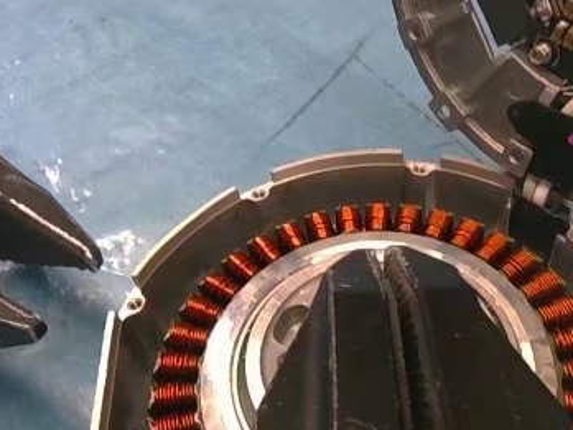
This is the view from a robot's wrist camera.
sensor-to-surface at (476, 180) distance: 13 cm
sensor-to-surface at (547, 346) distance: 11 cm
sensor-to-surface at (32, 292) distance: 18 cm
